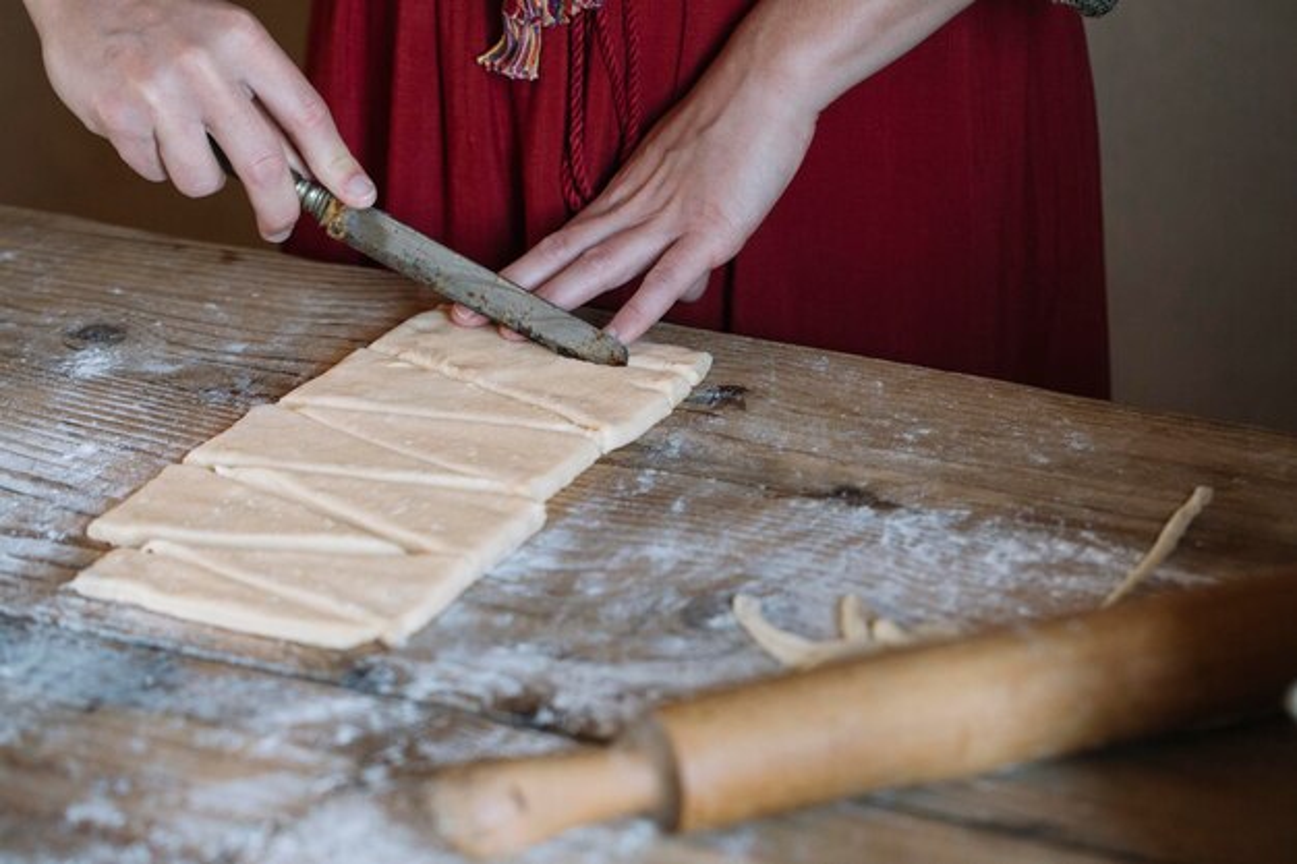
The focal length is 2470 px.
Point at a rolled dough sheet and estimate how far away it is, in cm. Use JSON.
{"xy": [541, 376], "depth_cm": 107.4}
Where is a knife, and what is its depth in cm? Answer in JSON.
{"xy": [452, 274], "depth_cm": 109.1}
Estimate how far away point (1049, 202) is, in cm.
128.4
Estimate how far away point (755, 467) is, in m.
1.013
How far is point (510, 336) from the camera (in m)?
1.111
